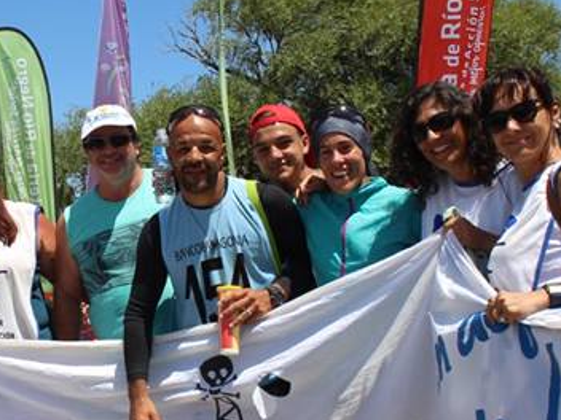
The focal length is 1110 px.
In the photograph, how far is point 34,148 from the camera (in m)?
11.1

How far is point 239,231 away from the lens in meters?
3.94

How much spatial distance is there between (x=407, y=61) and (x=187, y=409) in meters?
27.4

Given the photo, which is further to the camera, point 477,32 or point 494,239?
point 477,32

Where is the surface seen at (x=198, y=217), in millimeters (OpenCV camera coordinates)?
(-293, 26, 3952)

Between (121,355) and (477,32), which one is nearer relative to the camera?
(121,355)

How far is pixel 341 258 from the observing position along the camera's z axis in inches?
168

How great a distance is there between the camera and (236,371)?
3981mm

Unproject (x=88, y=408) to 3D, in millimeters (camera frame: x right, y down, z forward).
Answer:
(-727, 753, 4125)

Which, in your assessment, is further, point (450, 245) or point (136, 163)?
point (136, 163)

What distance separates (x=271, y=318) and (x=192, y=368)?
0.35 m

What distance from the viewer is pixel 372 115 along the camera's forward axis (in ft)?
95.0

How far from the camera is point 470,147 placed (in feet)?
12.9

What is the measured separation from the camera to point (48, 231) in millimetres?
4418

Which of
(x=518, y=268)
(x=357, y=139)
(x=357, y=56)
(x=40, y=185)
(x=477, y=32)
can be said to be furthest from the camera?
(x=357, y=56)

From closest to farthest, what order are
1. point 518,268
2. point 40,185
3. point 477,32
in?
point 518,268
point 477,32
point 40,185

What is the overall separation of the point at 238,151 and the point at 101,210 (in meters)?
22.6

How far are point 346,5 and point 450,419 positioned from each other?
3086 centimetres

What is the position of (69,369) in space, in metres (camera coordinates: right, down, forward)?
(-0.80, 0.61, 4.12)

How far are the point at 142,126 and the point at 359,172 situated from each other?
29.3 meters

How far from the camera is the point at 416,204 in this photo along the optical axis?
13.7 ft

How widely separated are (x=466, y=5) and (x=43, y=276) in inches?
162

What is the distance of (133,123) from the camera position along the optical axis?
4476mm
